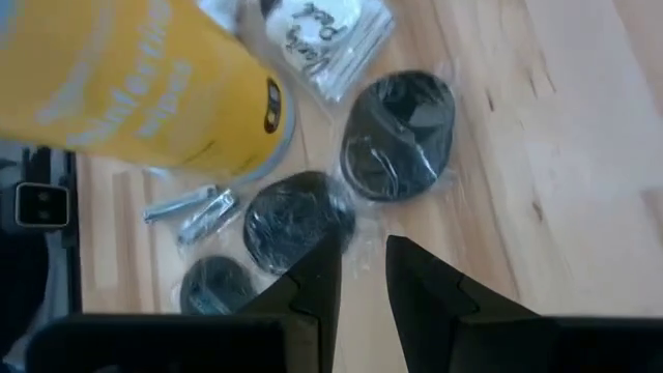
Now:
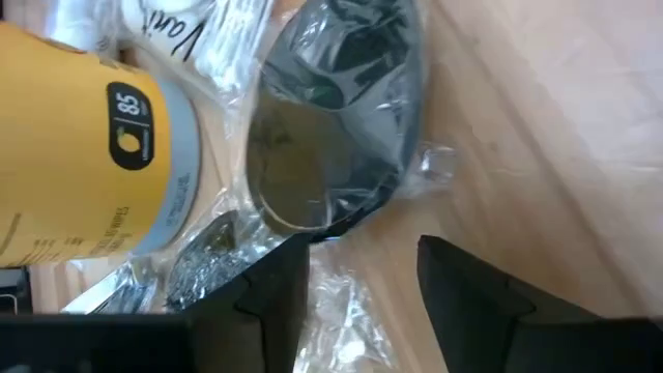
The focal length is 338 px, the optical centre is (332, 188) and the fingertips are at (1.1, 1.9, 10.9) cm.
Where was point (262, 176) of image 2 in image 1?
[357, 162]
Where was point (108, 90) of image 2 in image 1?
[267, 83]
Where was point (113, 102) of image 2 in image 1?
[269, 91]
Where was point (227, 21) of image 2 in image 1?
[342, 60]
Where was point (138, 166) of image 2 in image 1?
[270, 131]
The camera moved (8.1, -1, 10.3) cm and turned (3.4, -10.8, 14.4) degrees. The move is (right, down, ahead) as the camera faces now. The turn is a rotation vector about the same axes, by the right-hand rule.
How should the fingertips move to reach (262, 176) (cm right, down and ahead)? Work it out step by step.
Same point in image 1: (357, 162)
Lens distortion: small
Without the rotation = (357, 162) rotated by (-3.4, 10.8, -14.4) degrees = (417, 168)
Parallax in x = 417 - 262 = 155 px
Pixels from centre = 417 - 332 = 85 px
Depth = (focal length * move right - pixels from centre * move ahead) / parallax = (338 * 8.1 - 85 * 10.3) / 155 = (2737.8 - 875.5) / 155 = 1862.3 / 155 = 12.0 cm
Right of the camera = (x - centre x) * depth / focal length = (262 - 332) * 12.0 / 338 = -2.5 cm
Down from the camera = (y - centre y) * depth / focal length = (176 - 188) * 12.0 / 338 = -0.4 cm
Offset = (right, down, depth) - fingertips = (-2.5, -0.4, 12.0) - (1.1, 1.9, 10.9) = (-3.6, -2.3, 1.1) cm
Between the fingers? no
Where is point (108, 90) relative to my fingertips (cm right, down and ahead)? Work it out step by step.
Same point in image 1: (267, 83)
Lens distortion: small
Without the rotation = (267, 83) rotated by (-3.4, 10.8, -14.4) degrees = (311, 118)
Parallax in x = 311 - 108 = 203 px
Pixels from centre = 311 - 332 = -21 px
Depth = (focal length * move right - pixels from centre * move ahead) / parallax = (338 * 8.1 - (-21) * 10.3) / 203 = (2737.8 - (-216.3)) / 203 = 2954.1 / 203 = 14.6 cm
Right of the camera = (x - centre x) * depth / focal length = (108 - 332) * 14.6 / 338 = -9.7 cm
Down from the camera = (y - centre y) * depth / focal length = (90 - 188) * 14.6 / 338 = -4.2 cm
Offset = (right, down, depth) - fingertips = (-9.7, -4.2, 14.6) - (1.1, 1.9, 10.9) = (-10.8, -6.1, 3.7) cm
Between the fingers? no
